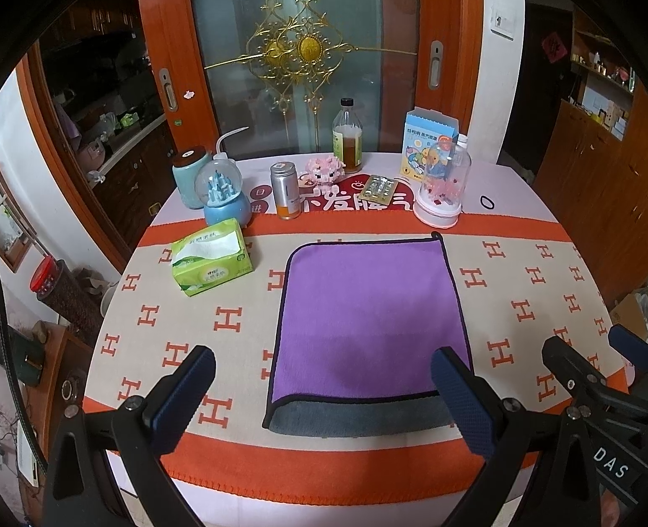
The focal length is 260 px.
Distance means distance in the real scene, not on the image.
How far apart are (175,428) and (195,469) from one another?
0.296 m

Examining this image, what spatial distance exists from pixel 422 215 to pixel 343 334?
308 mm

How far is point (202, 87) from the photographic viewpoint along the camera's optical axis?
1.828 feet

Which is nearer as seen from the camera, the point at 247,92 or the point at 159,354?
the point at 159,354

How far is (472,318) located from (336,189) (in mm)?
399

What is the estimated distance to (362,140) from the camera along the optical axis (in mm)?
774

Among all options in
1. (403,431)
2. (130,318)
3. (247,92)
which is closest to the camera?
(403,431)

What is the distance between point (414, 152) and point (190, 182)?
1.779 ft

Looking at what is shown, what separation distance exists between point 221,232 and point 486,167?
814 millimetres

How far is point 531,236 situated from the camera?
48.5cm

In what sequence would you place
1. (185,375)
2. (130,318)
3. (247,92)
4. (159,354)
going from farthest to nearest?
(247,92) → (130,318) → (159,354) → (185,375)

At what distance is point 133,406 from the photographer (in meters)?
0.061

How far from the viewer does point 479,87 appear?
53.6 cm

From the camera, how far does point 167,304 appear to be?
40.7 cm

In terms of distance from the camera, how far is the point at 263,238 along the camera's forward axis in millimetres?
501

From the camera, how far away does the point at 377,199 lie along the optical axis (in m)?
0.562

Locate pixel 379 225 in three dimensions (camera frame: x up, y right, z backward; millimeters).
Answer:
(77, 113, -511)

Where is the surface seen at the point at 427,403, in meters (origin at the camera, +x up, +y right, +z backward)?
(-0.178, 0.134, -0.276)

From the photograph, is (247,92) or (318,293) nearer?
(318,293)

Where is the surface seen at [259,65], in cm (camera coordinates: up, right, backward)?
(56.2, -17.7, -55.4)

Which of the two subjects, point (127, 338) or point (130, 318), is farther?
point (130, 318)

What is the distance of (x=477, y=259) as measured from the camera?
443mm

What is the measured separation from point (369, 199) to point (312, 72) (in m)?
0.409
